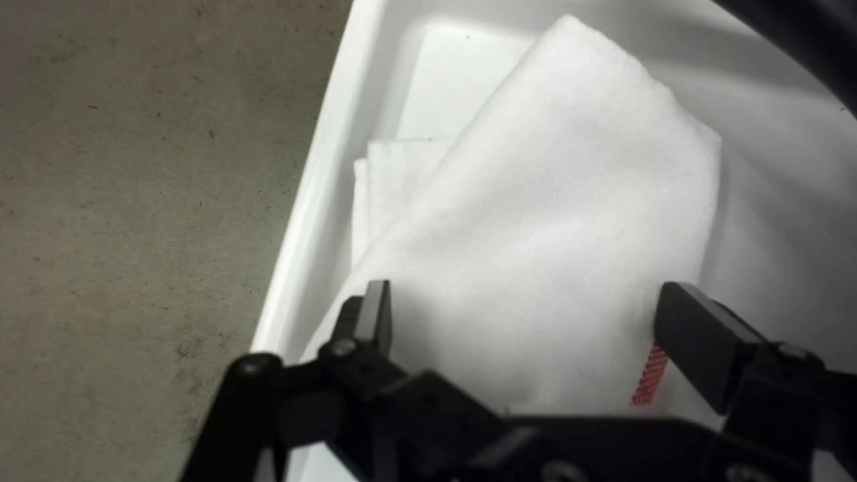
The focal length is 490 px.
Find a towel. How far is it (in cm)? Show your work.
Pixel: (558, 215)
Edge pixels: (424, 179), (652, 313)
Size in pixels = sqrt((652 - 424)**2 + (313 - 179)**2) = 264 px
True size ~ 8.6 cm
Depth = focal length * true size / size in pixels = 490 * 8.6 / 264 = 16.0 cm
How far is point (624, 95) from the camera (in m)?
0.155
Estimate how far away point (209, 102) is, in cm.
103.2
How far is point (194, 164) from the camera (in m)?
1.019
